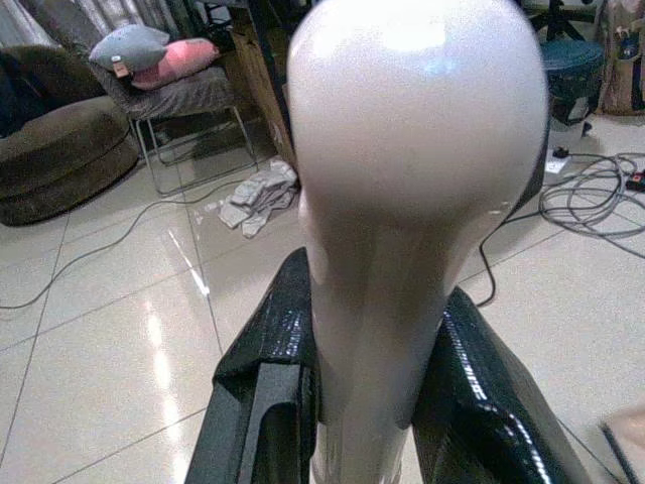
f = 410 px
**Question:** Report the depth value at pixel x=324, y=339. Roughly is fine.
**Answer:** Estimated at 6cm.

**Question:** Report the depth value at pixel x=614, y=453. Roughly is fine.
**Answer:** Estimated at 62cm.

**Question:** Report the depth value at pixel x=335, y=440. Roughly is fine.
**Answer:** Estimated at 8cm.

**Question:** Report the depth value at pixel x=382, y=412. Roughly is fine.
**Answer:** Estimated at 7cm.

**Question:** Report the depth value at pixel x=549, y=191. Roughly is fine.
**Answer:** Estimated at 109cm.

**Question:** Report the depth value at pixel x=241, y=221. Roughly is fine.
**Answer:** Estimated at 133cm.

